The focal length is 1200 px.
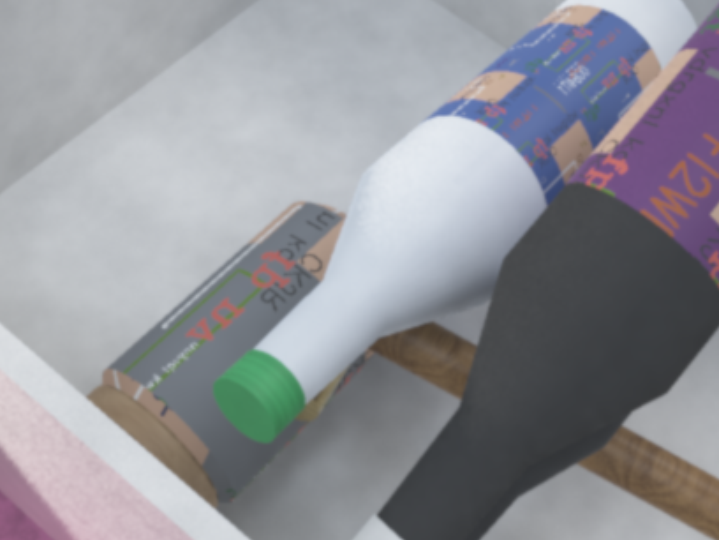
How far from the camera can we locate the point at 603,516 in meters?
0.592

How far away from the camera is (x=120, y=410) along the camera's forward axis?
1.733 ft

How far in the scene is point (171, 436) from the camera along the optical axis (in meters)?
0.524

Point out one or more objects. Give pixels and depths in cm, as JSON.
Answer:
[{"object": "bottle", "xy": [462, 191], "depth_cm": 47.6}]

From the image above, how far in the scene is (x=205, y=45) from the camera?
740 mm

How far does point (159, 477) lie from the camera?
368mm

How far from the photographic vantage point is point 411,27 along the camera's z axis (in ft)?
2.476

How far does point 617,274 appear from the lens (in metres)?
0.394

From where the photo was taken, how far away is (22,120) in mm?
653
